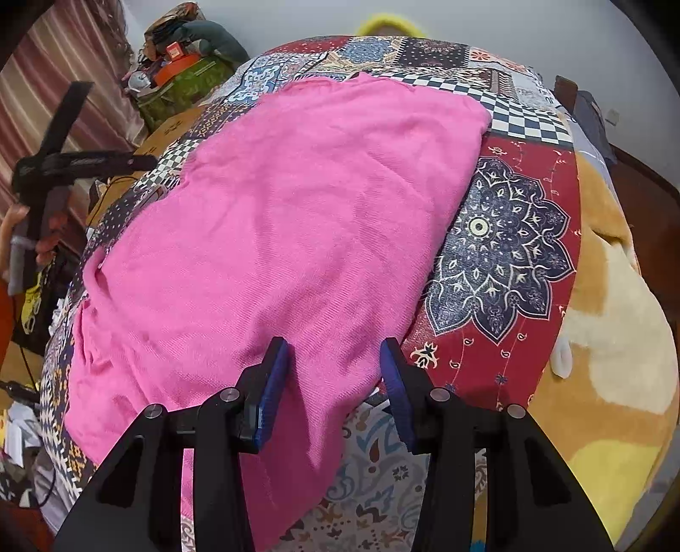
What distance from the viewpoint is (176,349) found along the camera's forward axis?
0.113m

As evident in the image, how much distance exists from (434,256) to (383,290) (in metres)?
0.034

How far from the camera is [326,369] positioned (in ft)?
0.361

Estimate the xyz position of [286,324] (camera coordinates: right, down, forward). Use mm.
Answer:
(-25, 23, 119)

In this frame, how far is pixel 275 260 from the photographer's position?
0.133 meters

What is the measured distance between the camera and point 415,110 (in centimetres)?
16.0

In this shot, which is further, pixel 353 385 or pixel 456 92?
pixel 456 92

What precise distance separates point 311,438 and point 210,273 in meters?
0.104

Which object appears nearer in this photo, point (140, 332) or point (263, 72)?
point (140, 332)

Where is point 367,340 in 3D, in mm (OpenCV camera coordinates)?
(13, 29, 117)

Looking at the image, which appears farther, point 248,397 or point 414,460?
point 414,460

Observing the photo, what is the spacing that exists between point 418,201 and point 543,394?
125mm

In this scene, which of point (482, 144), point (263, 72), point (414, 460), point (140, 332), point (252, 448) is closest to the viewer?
point (252, 448)

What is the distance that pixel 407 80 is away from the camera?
224 mm

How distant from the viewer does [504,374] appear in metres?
0.106

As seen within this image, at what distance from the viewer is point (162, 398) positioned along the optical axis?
0.325 ft

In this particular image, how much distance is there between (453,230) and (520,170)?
0.234ft

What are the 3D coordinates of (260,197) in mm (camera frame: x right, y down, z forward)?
(-50, -50, 157)

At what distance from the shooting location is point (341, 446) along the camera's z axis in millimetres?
100

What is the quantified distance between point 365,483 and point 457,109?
240mm

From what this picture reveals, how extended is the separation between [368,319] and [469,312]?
53 millimetres

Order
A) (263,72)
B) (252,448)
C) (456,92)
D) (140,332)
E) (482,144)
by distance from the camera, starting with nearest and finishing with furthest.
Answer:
1. (252,448)
2. (140,332)
3. (482,144)
4. (456,92)
5. (263,72)

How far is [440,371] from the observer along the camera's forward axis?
11.5 cm
